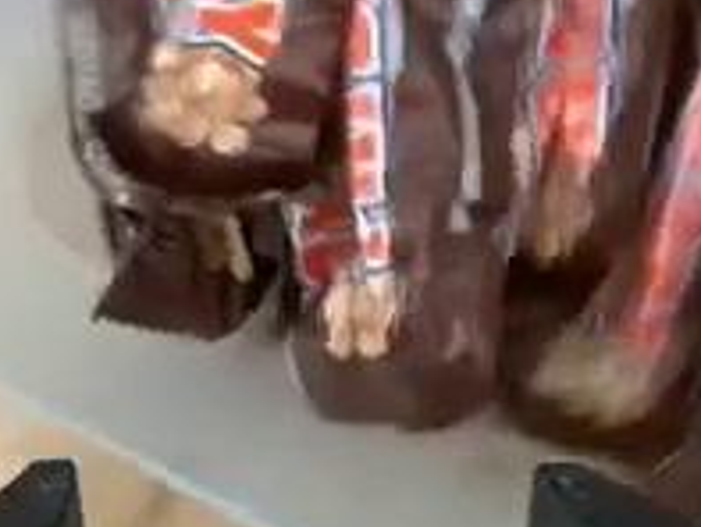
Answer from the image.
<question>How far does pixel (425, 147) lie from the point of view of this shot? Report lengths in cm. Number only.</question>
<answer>16.7</answer>
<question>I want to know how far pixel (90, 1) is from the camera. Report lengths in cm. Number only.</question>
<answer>18.6</answer>
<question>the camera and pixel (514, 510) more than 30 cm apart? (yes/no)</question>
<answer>no</answer>
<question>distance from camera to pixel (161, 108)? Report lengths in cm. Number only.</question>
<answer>16.4</answer>
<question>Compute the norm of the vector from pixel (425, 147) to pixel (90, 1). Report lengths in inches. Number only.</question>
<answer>2.4</answer>
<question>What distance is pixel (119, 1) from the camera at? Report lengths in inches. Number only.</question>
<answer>7.2</answer>
